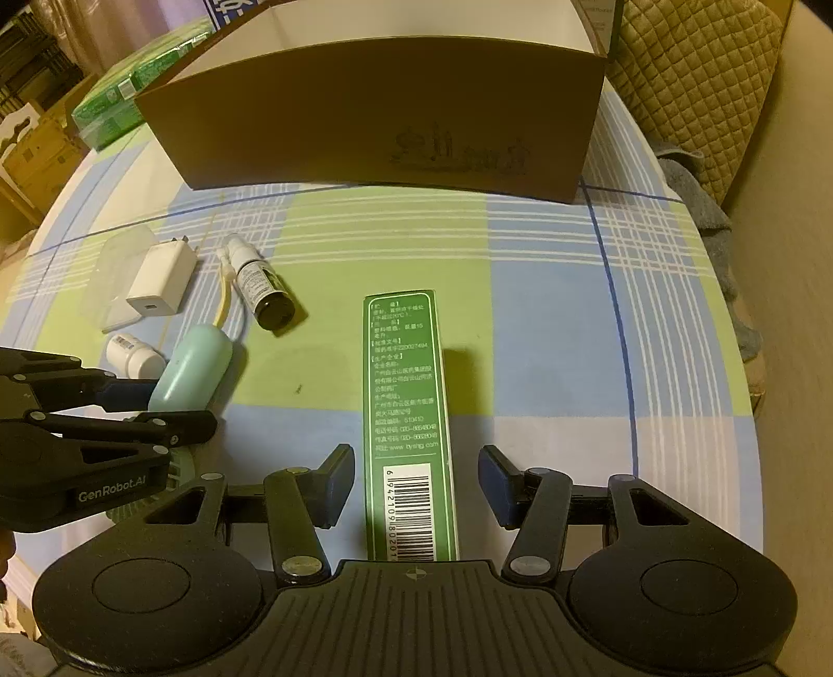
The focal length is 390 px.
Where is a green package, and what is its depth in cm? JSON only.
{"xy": [409, 483], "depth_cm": 11.4}
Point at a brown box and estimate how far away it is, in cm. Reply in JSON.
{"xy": [472, 95], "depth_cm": 18.2}
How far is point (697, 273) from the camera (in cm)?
21.0
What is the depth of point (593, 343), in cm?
19.9
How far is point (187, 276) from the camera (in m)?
0.250
